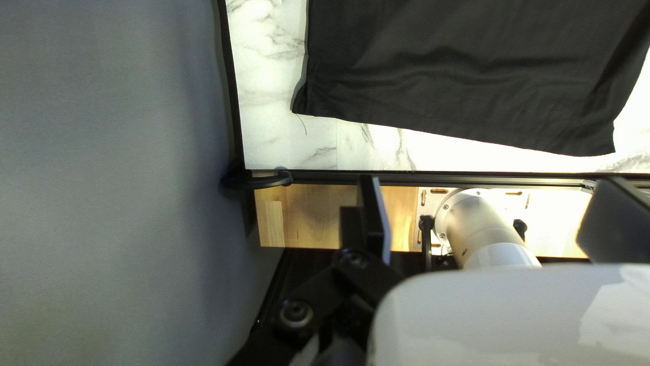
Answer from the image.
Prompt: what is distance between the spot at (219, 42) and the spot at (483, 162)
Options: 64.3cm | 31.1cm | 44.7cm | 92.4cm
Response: 44.7cm

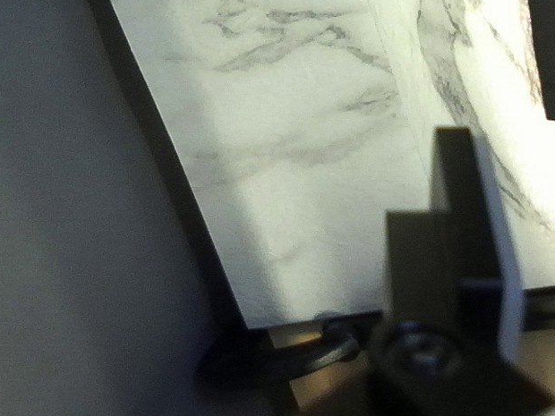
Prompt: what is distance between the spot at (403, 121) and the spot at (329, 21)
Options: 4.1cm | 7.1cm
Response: 7.1cm

